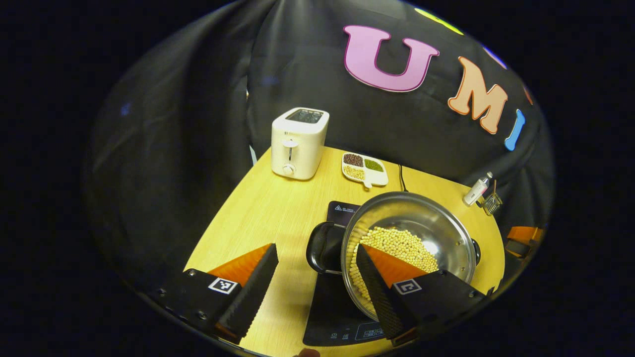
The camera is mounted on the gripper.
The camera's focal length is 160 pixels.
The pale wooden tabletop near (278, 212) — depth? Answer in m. The camera is 0.312 meters from the pale wooden tabletop near (278, 212).
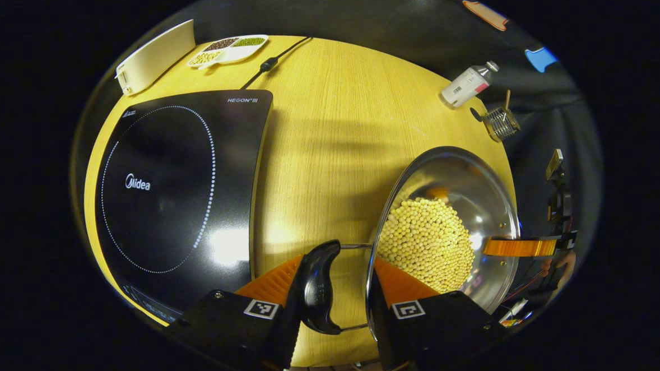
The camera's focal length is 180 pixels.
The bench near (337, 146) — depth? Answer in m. The camera is 0.210 meters from the bench near (337, 146).
